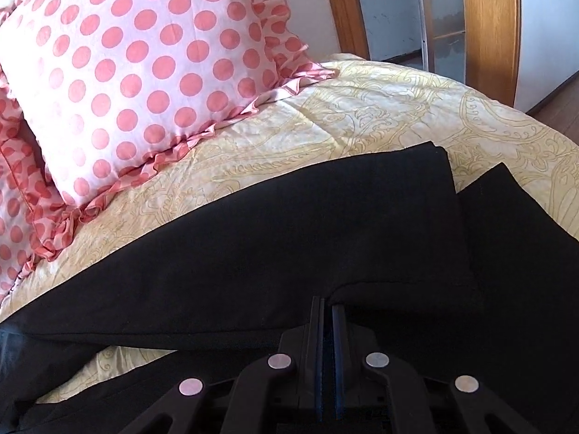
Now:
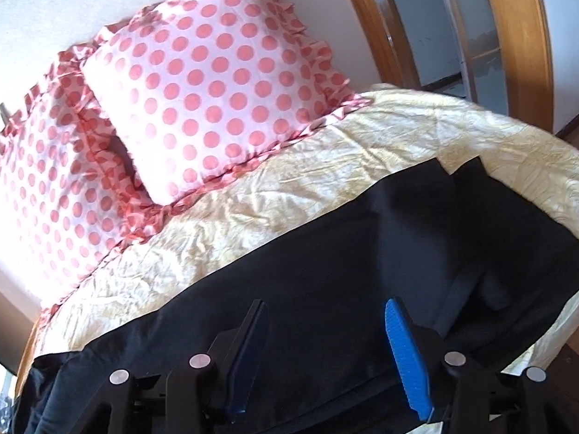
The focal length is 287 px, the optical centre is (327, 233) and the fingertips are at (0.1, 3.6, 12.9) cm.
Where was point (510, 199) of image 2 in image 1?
[551, 230]
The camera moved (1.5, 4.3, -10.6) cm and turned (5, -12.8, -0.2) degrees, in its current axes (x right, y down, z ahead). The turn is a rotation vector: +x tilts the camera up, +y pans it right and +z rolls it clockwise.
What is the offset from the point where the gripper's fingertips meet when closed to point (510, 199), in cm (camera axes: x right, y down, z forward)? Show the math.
Same point in image 1: (551, 230)
Lens distortion: too large to triangulate
Depth by eye: about 21.5 cm
Right of the camera: about 16.2 cm
Down from the camera: about -3.0 cm
Offset = (right, down, depth) - fingertips = (16.2, -3.0, 21.5) - (0.1, 3.6, 12.9) = (16.1, -6.6, 8.6) cm
Between the fingers? no
